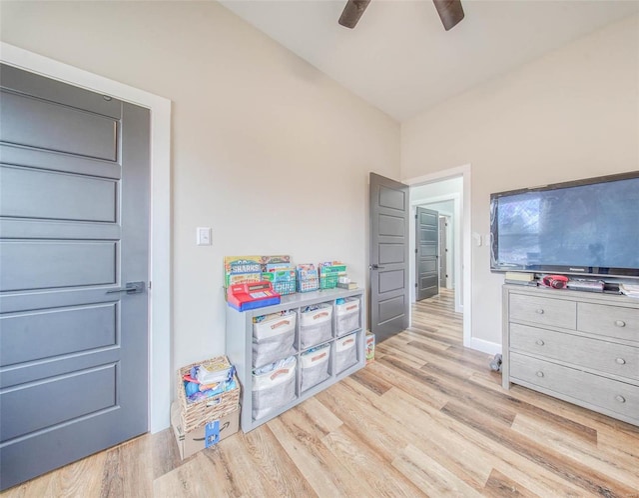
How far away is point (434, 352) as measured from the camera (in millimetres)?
2439

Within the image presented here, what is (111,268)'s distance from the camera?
127 centimetres

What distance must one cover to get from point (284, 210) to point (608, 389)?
253 cm

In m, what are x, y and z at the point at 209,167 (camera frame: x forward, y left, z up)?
(1.60, 0.78, 0.58)

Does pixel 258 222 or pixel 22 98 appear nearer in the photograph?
pixel 22 98

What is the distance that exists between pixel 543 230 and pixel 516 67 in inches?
65.6

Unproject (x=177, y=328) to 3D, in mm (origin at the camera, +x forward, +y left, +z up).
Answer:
(1492, 940, -524)

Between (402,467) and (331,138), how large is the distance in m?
2.61

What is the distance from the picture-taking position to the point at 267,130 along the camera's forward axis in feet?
6.19

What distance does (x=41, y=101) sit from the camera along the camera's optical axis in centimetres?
110

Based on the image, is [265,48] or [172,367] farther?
[265,48]

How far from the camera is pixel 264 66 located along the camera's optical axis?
1878mm

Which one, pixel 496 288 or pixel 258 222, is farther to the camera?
pixel 496 288

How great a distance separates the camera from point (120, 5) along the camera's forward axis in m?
1.29

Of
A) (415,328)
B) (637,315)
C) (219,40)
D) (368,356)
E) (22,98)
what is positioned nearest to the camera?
(22,98)

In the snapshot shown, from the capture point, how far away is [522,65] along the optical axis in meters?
2.19

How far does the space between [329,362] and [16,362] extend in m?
1.79

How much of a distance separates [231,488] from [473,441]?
1.35 m

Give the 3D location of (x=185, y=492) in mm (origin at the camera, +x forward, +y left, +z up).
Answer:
(1049, 623, -1129)

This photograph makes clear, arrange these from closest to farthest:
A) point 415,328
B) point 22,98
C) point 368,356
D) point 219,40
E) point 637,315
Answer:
point 22,98 → point 637,315 → point 219,40 → point 368,356 → point 415,328

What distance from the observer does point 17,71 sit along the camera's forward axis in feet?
3.45

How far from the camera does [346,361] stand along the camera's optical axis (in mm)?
1994

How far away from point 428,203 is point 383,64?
3.09 m
